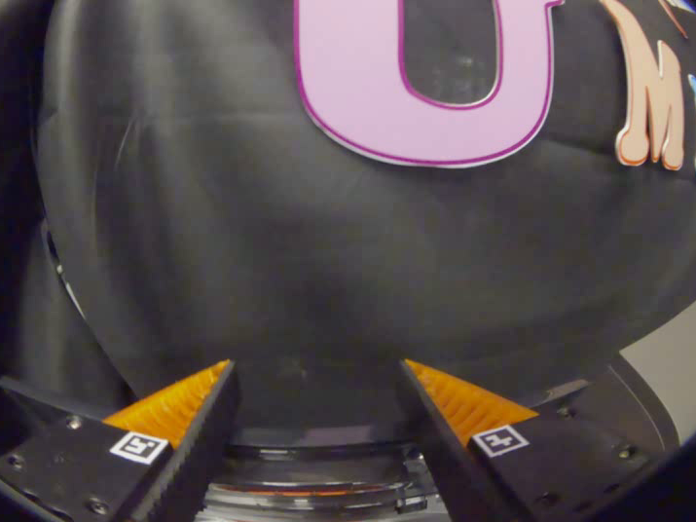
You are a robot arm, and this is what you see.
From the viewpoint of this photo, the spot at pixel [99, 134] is 21 centimetres away.
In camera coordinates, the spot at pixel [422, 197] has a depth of 30 centimetres.
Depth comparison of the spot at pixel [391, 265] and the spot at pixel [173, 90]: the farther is the spot at pixel [391, 265].
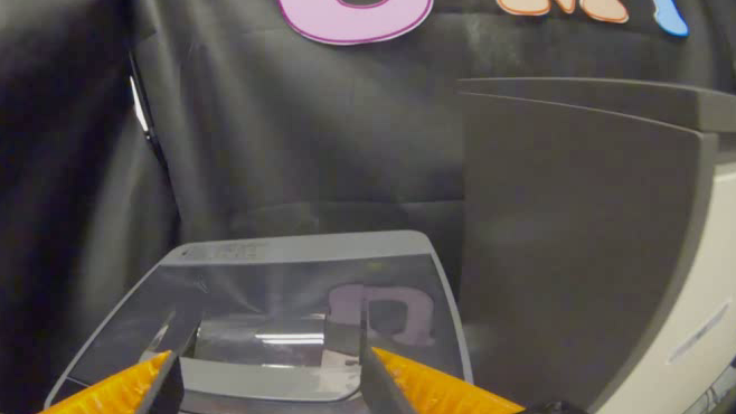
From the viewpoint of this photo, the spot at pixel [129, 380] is 10 centimetres away.
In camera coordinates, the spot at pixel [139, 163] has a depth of 38 centimetres.
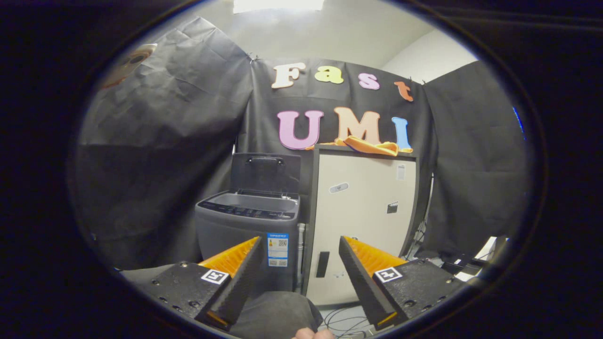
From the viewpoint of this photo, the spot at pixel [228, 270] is 8 centimetres away.
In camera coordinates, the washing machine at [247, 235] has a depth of 37 centimetres.
